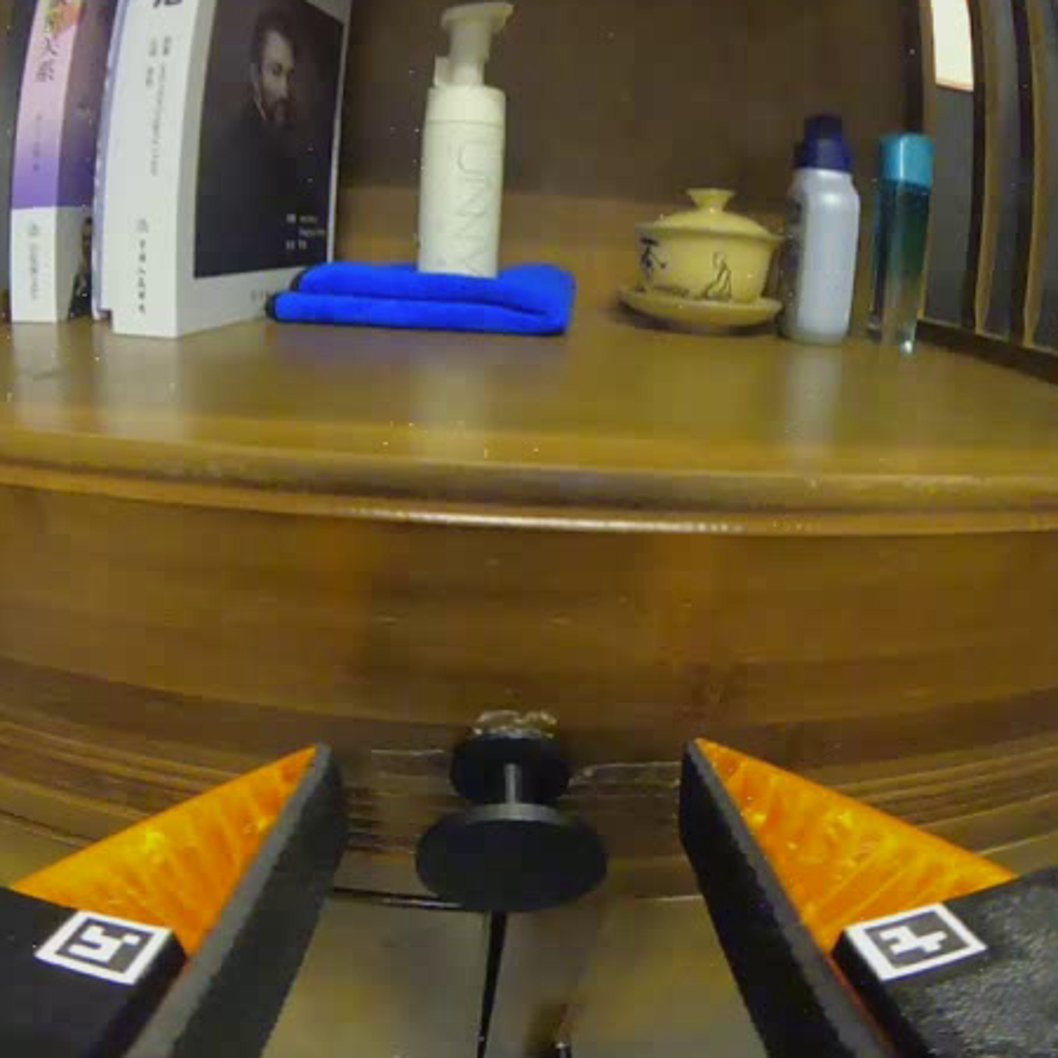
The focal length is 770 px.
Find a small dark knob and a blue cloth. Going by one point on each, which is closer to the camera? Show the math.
Small dark knob: at (511, 856), depth ≈ 12.4 cm
Blue cloth: at (353, 292), depth ≈ 34.4 cm
Comparison: 12.4 < 34.4
Answer: small dark knob
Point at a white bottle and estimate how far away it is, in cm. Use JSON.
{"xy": [469, 104], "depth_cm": 35.5}
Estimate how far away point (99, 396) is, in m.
0.187
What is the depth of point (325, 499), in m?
0.148
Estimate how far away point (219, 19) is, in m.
0.266
